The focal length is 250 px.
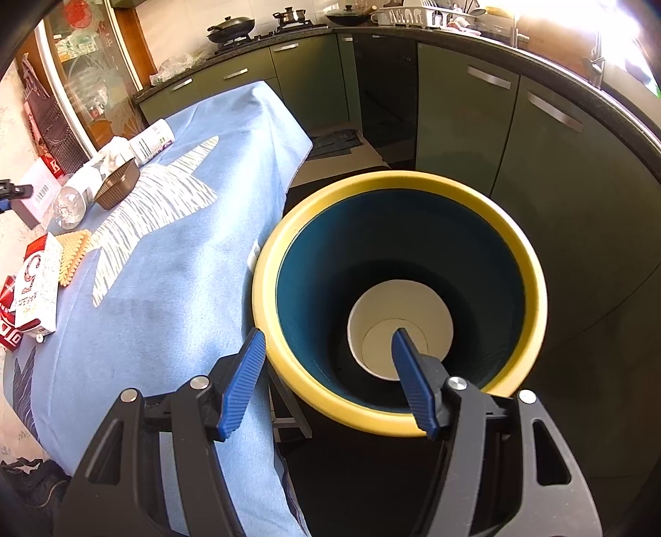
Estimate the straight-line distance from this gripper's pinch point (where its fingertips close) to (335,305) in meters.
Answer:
0.177

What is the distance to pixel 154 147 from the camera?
10.89 inches

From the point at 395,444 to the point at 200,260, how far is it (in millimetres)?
743

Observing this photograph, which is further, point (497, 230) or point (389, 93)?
point (389, 93)

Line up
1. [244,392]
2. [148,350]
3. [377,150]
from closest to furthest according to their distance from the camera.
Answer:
[244,392] < [148,350] < [377,150]

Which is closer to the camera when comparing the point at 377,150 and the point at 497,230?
the point at 497,230

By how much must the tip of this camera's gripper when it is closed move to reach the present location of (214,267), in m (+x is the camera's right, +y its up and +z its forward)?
(-0.074, 0.039, 0.023)

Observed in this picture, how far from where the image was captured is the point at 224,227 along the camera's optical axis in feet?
0.559

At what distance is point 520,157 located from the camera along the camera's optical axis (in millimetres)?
379

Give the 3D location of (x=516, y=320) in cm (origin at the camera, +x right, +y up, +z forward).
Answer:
(14.9, -3.9, 15.8)

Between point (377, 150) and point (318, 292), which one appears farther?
point (377, 150)

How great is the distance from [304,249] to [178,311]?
0.136m

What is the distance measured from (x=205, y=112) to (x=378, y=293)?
15.37 inches

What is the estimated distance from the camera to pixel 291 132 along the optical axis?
0.351 m

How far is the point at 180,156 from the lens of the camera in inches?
10.22

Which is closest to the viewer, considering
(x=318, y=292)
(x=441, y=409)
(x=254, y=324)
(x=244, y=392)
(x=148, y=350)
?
(x=441, y=409)

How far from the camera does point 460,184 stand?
0.709ft

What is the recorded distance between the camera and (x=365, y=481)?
21.66 inches

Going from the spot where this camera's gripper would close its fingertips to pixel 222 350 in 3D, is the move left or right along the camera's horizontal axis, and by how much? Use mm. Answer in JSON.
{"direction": "left", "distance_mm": 62}

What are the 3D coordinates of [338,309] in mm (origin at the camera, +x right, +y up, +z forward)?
(13, -47, 310)

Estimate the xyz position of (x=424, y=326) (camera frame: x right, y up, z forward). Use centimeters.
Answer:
(12.0, -6.9, 29.6)

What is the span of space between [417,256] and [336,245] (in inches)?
3.84

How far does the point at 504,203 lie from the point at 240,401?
0.648 metres

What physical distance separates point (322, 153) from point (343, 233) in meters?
1.383

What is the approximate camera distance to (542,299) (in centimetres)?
13.8

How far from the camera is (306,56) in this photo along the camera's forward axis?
109.1 centimetres

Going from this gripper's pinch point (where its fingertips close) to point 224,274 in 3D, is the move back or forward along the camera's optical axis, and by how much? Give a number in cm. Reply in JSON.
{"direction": "forward", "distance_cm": 3.1}
